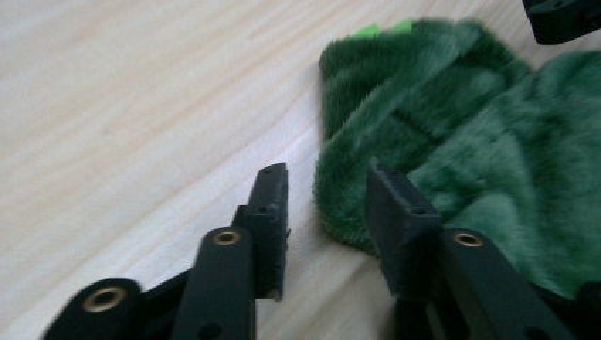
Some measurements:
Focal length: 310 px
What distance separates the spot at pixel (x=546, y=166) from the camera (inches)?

4.4 inches.

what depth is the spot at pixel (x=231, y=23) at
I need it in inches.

7.7 inches.

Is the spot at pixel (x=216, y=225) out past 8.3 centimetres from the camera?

Yes.

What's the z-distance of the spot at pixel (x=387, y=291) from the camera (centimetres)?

12.8 centimetres.

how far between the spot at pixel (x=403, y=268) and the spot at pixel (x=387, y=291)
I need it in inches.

2.4 inches.

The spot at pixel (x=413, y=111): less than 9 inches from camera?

Yes.

